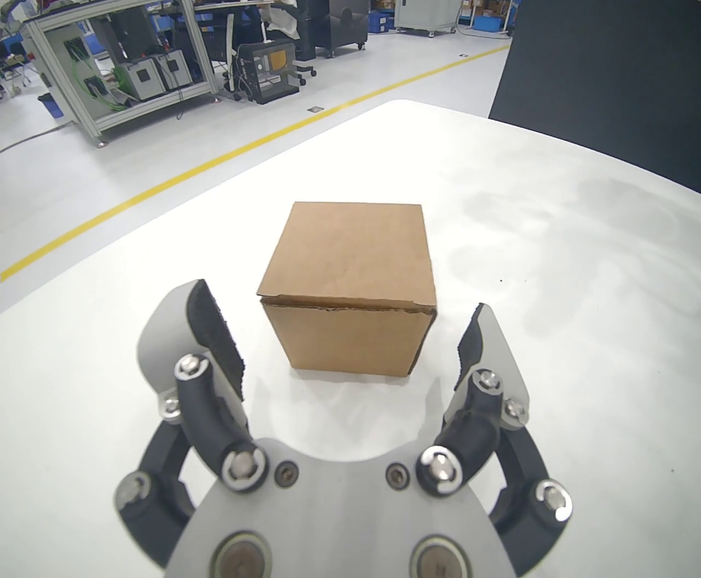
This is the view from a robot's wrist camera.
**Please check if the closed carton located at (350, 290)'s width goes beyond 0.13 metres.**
No.

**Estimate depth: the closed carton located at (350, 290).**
0.120 metres.

